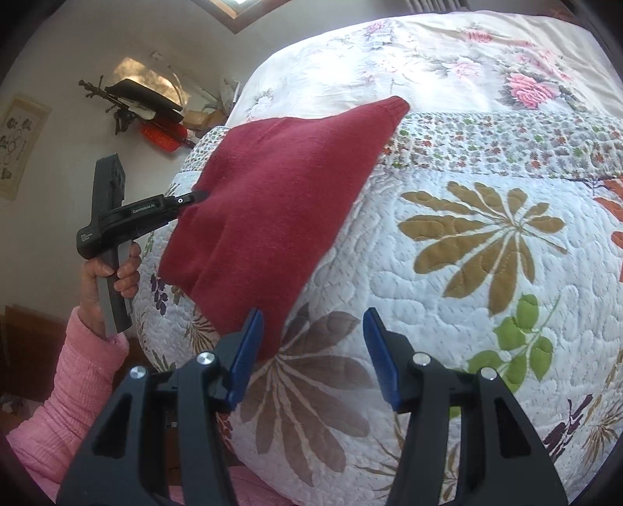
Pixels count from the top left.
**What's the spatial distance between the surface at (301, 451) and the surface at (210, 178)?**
13.0 inches.

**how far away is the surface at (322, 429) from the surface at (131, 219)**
10.6 inches.

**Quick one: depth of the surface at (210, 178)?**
11.3 inches.

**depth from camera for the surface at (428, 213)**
7.0 inches.

